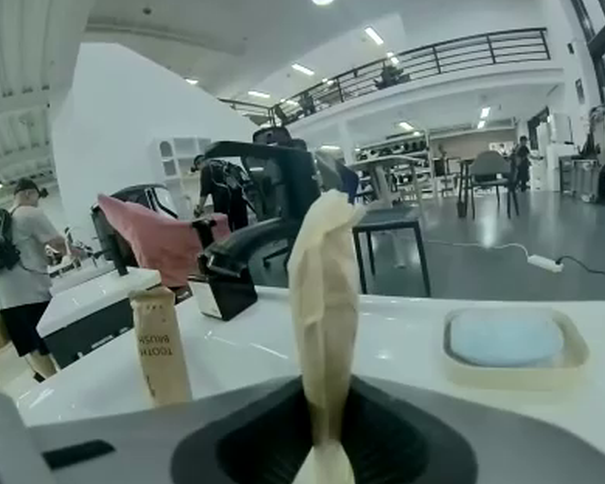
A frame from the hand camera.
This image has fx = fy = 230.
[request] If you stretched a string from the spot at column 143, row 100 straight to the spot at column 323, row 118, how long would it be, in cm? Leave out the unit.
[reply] 433
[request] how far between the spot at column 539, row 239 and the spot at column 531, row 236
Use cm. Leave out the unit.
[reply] 10
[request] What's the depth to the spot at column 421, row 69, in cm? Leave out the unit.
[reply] 453
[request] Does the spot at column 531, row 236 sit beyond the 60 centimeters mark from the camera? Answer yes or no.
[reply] Yes.
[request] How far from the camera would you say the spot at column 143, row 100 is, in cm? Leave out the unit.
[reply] 288
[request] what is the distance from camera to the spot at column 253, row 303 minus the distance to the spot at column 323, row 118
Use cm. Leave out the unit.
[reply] -556
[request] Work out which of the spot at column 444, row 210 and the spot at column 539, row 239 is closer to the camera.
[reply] spot at column 539, row 239
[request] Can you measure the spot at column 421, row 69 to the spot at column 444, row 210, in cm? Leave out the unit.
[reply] 403
